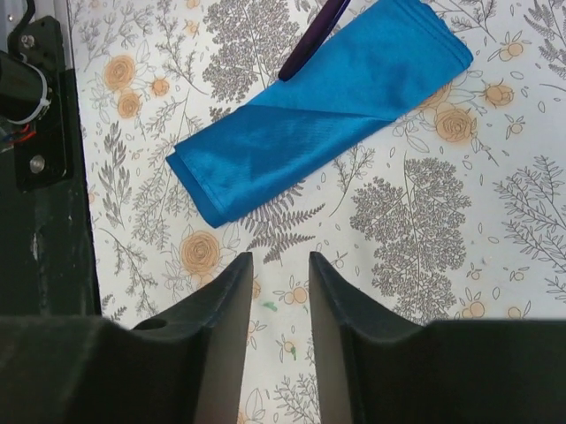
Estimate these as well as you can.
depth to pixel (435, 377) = 3.2 cm
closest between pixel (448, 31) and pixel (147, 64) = Pixel (448, 31)
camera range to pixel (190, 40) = 34.7 cm
